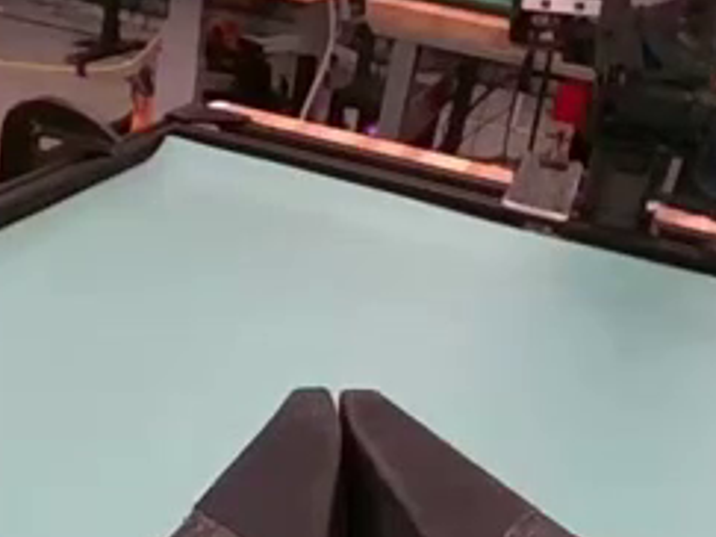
What distance is there between the spot at 139,414 and the spot at 225,234? Answer in mm. A rough figure will do. Reply in plain English.
Answer:
About 232 mm, straight-line.
Depth reading at the spot at 225,234? Answer in mm. A rough figure will do. Reply in plain English.
Answer:
Close to 653 mm.
Judging from the image, how far is the spot at 584,234 from the spot at 570,405? Answer in mm. A rough figure will do. Reply in plain English.
Answer:
It's about 261 mm.
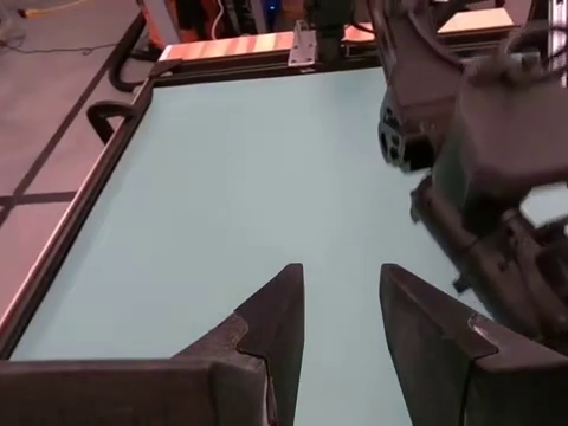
What distance is there between the spot at 427,369 and the spot at 323,328? Answer in mm. A rough figure will do. Reply in plain English.
Answer:
About 373 mm, straight-line.
Depth reading at the spot at 427,369? Answer in mm. A rough figure will do. Reply in plain English.
Answer:
Close to 72 mm.
Judging from the image, how far is the spot at 366,296 from the spot at 213,178? Answer in mm. A rough figure will do. Reply in plain English.
Answer:
It's about 309 mm.
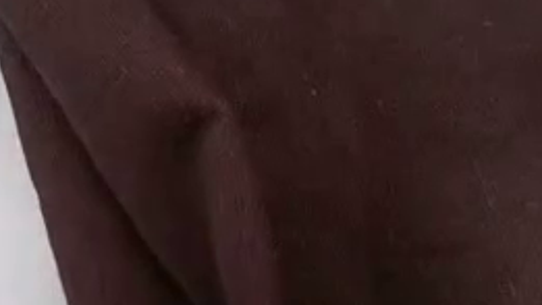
What distance is there between the spot at 426,7 and the spot at 154,123? Answer in mm. A rough figure will do. Reply in plain English.
Answer:
About 58 mm, straight-line.
Depth reading at the spot at 501,237? Answer in mm. A rough figure will do. Reply in plain English.
Answer:
Close to 126 mm.
Judging from the image, how far is the spot at 333,23 from the spot at 437,81? Answer in mm. A rough figure will do. Reply in plain English.
Answer:
It's about 24 mm.
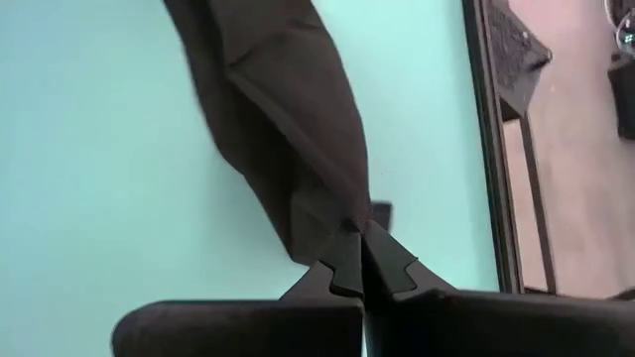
What distance is there between the spot at 75,327 and the spot at 576,140? Answer in mm. A rough figure will do. Reply in plain English.
Answer:
About 2379 mm, straight-line.
Depth reading at the spot at 130,106? Answer in mm. A rough figure will do. Reply in plain English.
Answer:
Close to 251 mm.
Judging from the image, how far is the spot at 105,85 from the spot at 130,106? Answer in mm. A rough figure will do. Reply in plain English.
Answer:
It's about 23 mm.
